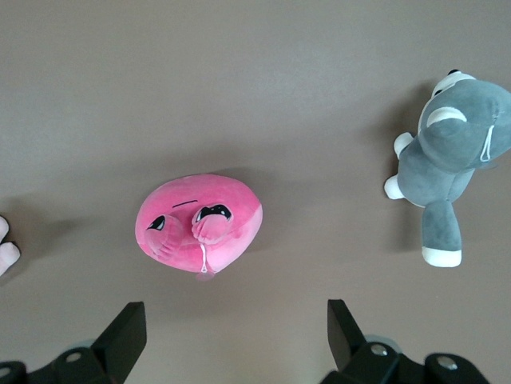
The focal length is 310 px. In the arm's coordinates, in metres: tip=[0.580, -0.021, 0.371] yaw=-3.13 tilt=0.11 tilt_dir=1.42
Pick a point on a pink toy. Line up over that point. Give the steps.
Pink toy: pixel (196, 224)
Going straight down, the gripper lands at: (252, 178)
Gap right in the image ≈ -0.062 m
Gap up in the image ≈ -0.020 m
Image right, in the arm's axes = (cos(yaw), sin(yaw)) = (cos(-3.13), sin(-3.13)) = (-1.000, -0.012)
Image up, in the arm's axes = (-sin(yaw), cos(yaw)) = (0.012, -1.000)
Move = gap right * image right + gap up * image up = -0.062 * (-1.000, -0.012) + (-0.020) * (0.012, -1.000) = (0.062, 0.021) m
Goal = tip + move = (0.580, -0.021) + (0.062, 0.021) = (0.642, 0.000) m
Length of the move = sqrt(0.062^2 + 0.021^2) = 0.065 m
Lined up before moving (within 0.02 m)? 0.065 >= 0.02, so no
